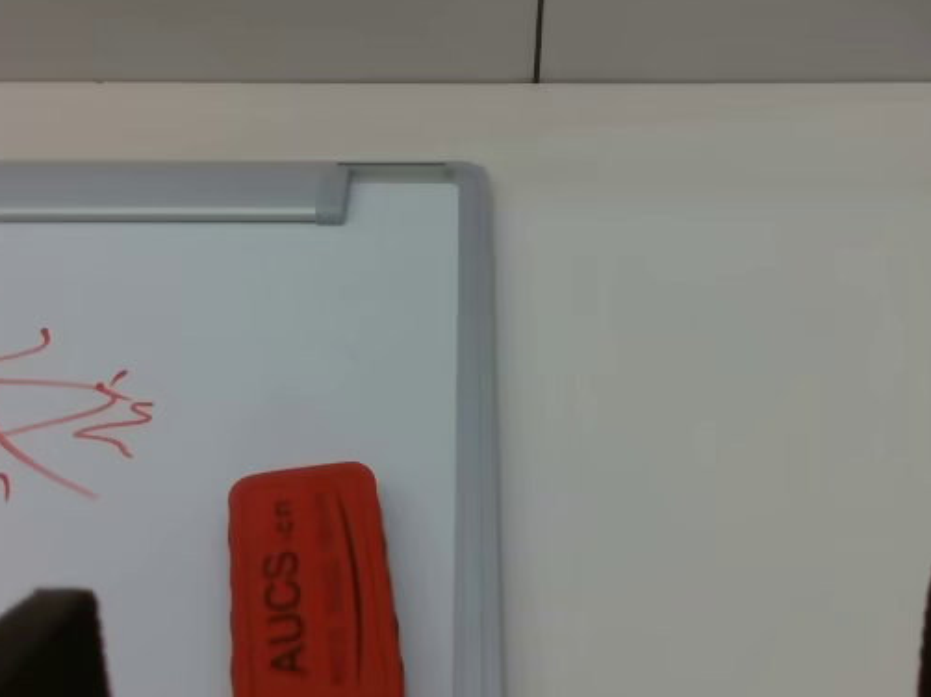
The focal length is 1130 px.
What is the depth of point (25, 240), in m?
0.535
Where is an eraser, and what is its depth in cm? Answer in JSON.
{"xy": [308, 608], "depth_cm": 38.0}
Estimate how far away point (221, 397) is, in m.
0.475
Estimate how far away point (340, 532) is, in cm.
40.1
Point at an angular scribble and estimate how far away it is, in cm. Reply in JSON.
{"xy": [36, 421], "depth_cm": 46.4}
